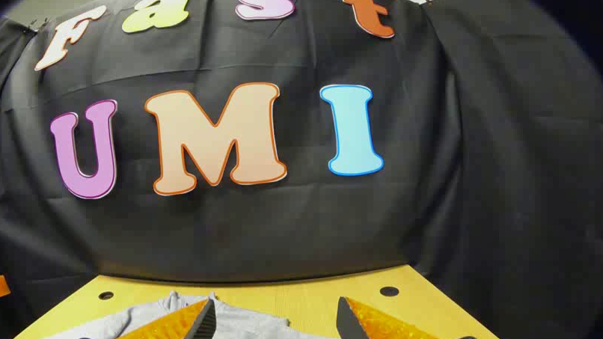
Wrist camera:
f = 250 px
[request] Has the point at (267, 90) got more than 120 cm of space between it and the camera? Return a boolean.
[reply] False
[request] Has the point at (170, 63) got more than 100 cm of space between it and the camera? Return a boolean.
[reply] False
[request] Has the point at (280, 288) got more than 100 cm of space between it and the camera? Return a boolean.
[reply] False
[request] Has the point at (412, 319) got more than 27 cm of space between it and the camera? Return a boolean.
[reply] True
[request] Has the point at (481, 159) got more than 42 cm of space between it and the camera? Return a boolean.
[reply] True
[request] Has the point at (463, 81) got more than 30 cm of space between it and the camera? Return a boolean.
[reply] True
